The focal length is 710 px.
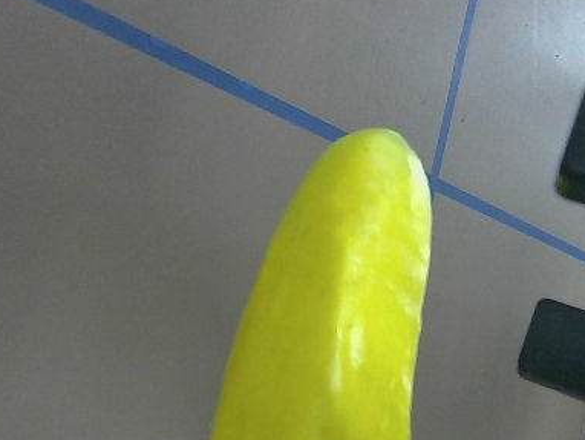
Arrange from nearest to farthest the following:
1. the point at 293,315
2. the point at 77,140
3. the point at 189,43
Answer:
the point at 293,315, the point at 77,140, the point at 189,43

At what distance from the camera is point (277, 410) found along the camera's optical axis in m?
0.14

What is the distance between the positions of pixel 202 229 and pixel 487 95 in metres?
0.31

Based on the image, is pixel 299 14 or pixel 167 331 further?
pixel 299 14

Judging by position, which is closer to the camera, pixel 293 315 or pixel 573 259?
pixel 293 315

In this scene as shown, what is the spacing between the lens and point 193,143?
0.38 metres

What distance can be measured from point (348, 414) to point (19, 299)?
227 millimetres

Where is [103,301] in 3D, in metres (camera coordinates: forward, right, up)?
(0.356, -0.095, -0.041)

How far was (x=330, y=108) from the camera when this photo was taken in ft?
1.51

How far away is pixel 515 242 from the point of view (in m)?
0.66

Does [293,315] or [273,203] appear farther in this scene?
[273,203]

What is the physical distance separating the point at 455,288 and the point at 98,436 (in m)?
0.33

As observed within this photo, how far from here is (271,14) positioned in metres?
0.41

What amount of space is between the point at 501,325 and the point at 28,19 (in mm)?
498

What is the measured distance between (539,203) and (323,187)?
55.4cm

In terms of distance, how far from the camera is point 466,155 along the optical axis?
0.58 metres

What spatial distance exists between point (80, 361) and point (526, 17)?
48.3cm

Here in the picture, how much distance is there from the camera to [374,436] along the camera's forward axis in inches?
5.73

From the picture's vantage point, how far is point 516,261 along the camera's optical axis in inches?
26.16

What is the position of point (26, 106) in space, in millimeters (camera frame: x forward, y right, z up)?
(314, -120, 51)

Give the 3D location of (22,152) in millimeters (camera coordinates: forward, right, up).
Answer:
(315, -123, 31)

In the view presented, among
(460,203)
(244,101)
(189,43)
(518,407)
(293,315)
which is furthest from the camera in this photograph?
(518,407)

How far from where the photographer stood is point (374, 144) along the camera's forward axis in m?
0.19
